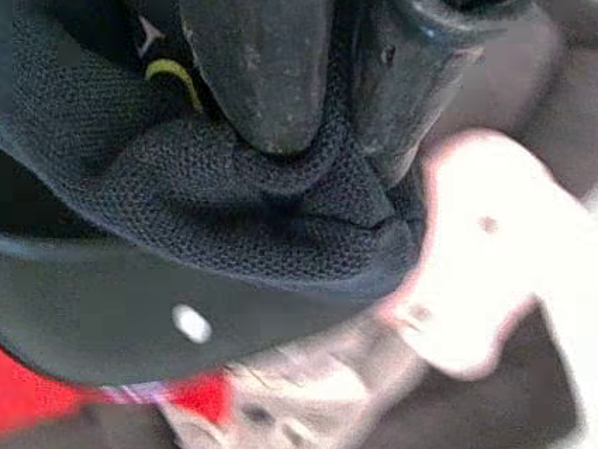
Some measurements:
Input: how far away is the spot at (355,393) from the camera in this shot
I need it in centimetres. No need to be exact. Leave out the unit.
Output: 82
Input: distance from camera to the spot at (68,444)? I need it in centimetres. No need to be exact. Leave out the unit.
Output: 86
Input: does the spot at (459,351) exceed 200 cm in distance from the camera
True or false?
Output: False.
Input: From this vantage point, how far off is the spot at (47,6)? I need it in centimetres. No need to be exact. Leave out the unit.
Output: 11
Input: Depth reading at the spot at (303,133)? I need it in centimetres. No need to be exact. Leave out the unit.
Output: 7
Input: For the log: distance between the spot at (459,351) and the spot at (365,230)? I need it in centimetres. No need to be exact. Leave out the unit.
Output: 86
Input: Depth estimate for the spot at (365,230), please. I need it in centimetres. No need to be exact. Leave out the unit.
Output: 8
Input: How far does the camera sit from the spot at (263,221)? I need it in centimetres. No need to be exact. Leave out the unit.
Output: 8
